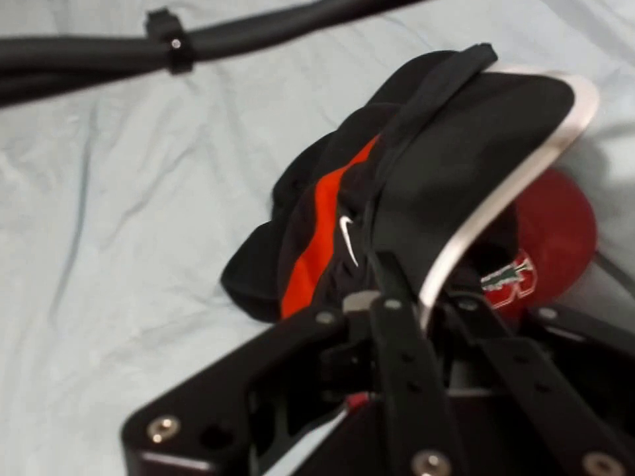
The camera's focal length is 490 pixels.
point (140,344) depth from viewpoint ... 59.0 centimeters
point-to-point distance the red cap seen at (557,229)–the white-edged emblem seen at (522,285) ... 5.2 centimeters
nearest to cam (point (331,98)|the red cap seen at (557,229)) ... the red cap seen at (557,229)
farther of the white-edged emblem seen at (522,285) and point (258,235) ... point (258,235)
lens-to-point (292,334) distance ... 11.3 centimeters
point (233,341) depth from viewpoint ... 53.4 centimeters
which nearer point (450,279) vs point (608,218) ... point (450,279)
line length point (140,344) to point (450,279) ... 52.8 centimeters
